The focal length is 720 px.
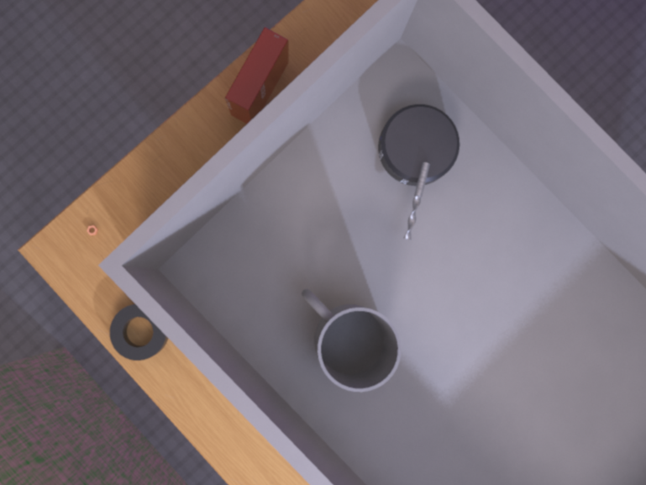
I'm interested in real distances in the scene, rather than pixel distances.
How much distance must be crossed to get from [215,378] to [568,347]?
0.406 m

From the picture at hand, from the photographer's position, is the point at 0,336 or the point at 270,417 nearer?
the point at 270,417

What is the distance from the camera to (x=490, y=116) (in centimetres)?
77.4

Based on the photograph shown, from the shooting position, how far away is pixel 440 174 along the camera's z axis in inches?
30.05

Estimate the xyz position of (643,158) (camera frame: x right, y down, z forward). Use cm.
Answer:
(75.6, -19.8, 169.0)

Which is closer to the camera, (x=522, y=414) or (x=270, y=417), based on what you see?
(x=270, y=417)

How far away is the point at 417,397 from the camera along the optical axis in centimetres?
78.2

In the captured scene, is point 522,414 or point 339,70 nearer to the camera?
point 339,70

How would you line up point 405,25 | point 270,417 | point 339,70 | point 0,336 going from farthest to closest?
point 0,336
point 405,25
point 339,70
point 270,417

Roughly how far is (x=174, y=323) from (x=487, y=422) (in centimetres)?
37.5

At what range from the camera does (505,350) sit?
0.789 metres

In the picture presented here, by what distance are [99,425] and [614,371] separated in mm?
1021

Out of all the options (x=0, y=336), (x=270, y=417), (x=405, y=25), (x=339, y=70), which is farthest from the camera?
(x=0, y=336)

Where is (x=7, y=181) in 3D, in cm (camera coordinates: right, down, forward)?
(-71.7, -13.7, 162.4)

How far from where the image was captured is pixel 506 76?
67.1 cm

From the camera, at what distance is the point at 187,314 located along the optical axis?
0.695m

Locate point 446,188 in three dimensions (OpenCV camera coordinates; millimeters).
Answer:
(137, -60, 797)

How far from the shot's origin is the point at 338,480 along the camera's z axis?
651 millimetres

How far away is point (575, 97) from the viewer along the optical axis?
1.691 meters

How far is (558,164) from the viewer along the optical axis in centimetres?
73.0

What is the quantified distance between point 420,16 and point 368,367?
37.1 cm

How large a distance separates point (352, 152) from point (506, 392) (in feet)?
1.027

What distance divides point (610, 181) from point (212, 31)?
3.955ft
